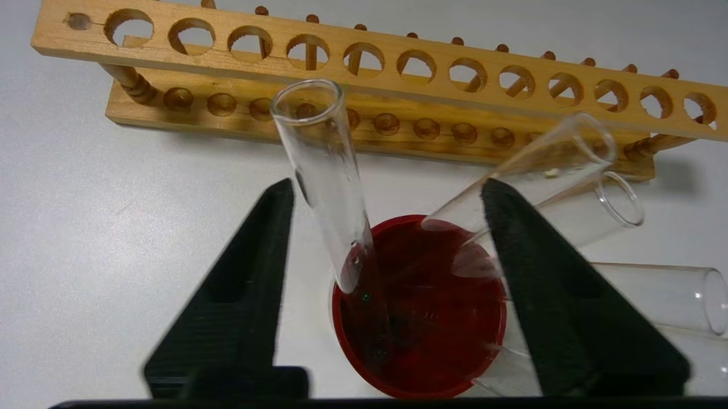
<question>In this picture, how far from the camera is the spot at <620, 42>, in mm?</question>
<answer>343 millimetres.</answer>
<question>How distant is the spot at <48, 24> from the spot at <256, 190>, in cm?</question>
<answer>13.8 centimetres.</answer>
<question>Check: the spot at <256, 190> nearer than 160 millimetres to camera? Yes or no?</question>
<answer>No.</answer>
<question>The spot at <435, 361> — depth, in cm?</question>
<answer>17.9 centimetres.</answer>
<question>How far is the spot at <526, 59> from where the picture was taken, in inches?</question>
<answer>8.2 inches.</answer>
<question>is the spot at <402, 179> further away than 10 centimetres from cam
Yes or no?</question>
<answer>Yes.</answer>
